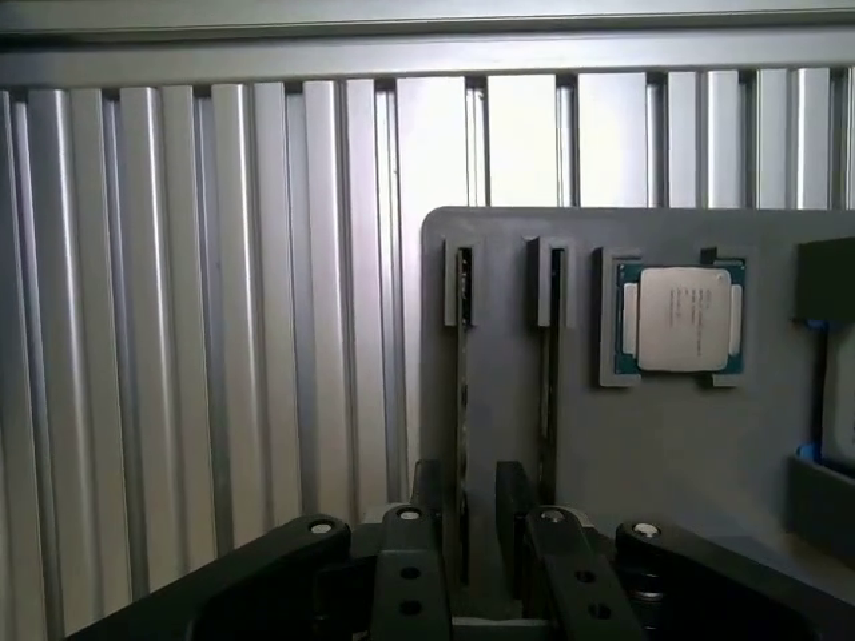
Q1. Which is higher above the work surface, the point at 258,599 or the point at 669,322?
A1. point at 258,599

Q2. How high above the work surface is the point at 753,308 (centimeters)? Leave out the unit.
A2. 2.0

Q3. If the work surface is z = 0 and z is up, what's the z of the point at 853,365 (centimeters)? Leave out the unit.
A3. 2.9

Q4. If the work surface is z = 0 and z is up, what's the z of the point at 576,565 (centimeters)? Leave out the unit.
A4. 14.9

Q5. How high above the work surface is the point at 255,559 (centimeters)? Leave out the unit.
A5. 14.7

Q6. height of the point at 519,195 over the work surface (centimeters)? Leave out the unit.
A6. 0.0

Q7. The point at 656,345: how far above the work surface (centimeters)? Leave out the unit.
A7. 2.2

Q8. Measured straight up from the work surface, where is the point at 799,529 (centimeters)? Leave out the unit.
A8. 1.6

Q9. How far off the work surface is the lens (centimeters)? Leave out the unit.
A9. 23.5

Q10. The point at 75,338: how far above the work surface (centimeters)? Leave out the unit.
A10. 0.0

